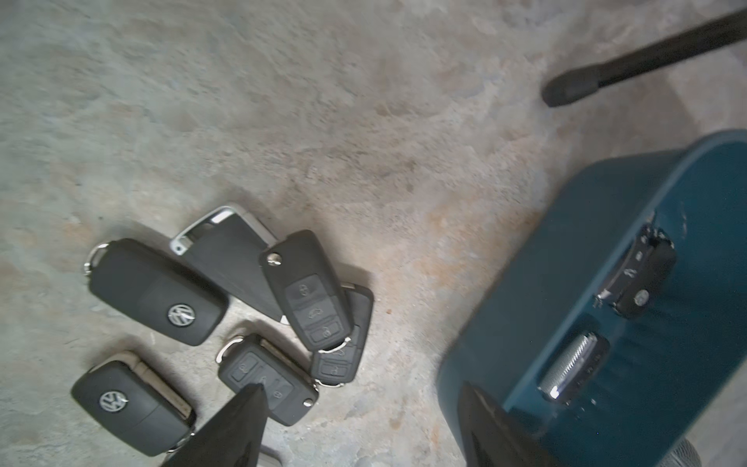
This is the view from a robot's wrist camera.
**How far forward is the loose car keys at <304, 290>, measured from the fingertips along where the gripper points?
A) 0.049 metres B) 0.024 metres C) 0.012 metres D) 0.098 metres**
A

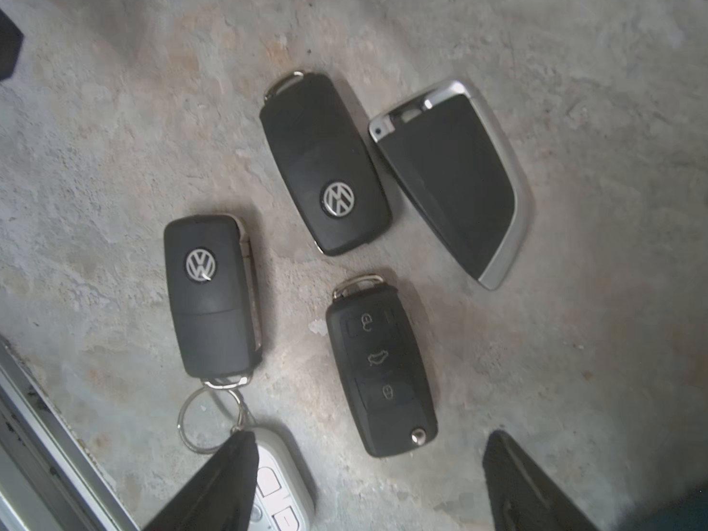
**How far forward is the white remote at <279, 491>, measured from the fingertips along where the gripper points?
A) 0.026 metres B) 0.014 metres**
A

